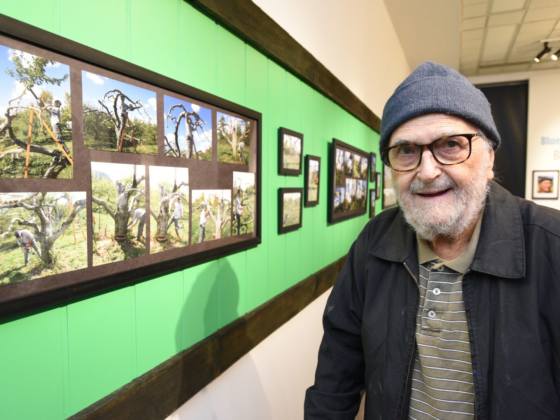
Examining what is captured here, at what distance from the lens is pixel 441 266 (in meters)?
1.12

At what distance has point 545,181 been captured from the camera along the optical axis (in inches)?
328

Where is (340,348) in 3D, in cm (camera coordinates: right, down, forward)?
(23, 52, 129)

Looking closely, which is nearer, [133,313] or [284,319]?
[133,313]

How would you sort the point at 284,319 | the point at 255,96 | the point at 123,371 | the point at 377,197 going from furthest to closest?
the point at 377,197 → the point at 284,319 → the point at 255,96 → the point at 123,371

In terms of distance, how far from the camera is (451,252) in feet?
4.00

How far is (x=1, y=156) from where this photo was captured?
754 millimetres

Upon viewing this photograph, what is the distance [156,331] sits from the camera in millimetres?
1240

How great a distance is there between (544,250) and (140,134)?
1.27 meters

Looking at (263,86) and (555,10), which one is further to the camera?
(555,10)

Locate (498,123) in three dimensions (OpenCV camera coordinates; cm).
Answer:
(566, -225, 888)

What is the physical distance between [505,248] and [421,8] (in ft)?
17.6

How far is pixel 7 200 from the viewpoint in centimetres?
77

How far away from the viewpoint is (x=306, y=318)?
2.77m

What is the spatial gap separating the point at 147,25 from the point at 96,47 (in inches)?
9.4

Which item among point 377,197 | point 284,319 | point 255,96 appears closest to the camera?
point 255,96

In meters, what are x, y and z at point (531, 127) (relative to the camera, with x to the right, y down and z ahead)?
(6.19, -2.03, 8.46)

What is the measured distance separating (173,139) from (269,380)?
1.61 metres

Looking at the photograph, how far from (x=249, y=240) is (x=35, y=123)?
112 centimetres

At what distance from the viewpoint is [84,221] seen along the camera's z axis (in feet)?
3.09

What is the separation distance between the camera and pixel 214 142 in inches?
58.5

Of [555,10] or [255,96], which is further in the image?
[555,10]

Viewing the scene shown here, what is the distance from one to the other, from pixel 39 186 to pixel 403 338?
3.75 ft
